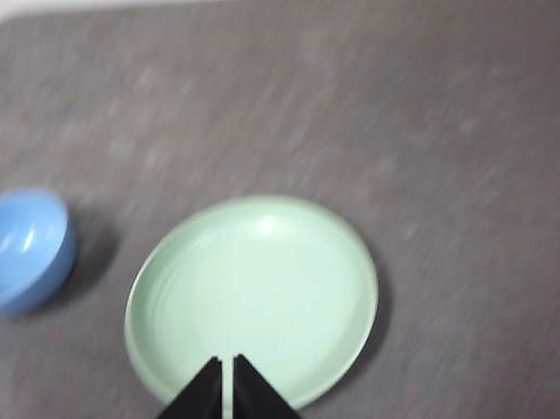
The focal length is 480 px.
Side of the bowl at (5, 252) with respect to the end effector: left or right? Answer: Left
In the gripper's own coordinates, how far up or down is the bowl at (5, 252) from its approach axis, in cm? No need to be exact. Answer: 11cm down
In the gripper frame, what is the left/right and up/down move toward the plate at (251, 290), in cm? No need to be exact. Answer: 2cm right and 10cm down
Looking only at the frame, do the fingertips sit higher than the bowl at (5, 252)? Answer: No
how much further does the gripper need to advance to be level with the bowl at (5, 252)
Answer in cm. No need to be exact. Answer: 37cm
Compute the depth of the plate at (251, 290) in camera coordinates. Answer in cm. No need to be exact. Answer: 41cm
